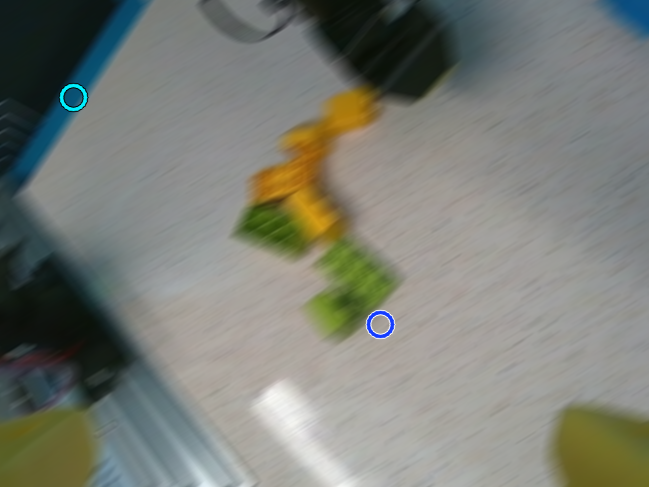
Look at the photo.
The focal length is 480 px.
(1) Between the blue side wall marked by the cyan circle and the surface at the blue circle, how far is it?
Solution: They're about 565 mm apart.
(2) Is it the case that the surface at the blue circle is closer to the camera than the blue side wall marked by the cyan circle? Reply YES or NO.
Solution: YES
